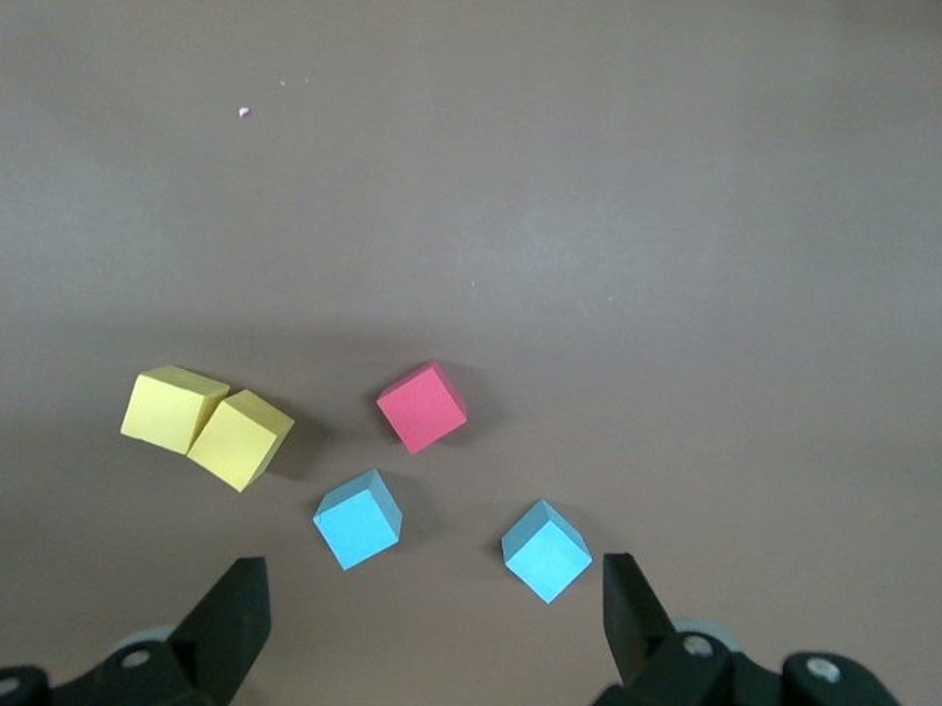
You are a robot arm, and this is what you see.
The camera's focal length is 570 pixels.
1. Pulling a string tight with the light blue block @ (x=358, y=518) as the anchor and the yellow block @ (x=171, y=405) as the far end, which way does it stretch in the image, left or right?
left
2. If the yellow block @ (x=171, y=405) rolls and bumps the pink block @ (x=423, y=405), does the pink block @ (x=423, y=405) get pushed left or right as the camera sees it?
right
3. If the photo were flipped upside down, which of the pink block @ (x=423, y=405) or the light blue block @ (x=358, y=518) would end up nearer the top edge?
the light blue block
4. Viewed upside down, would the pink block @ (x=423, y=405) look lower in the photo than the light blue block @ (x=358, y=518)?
yes
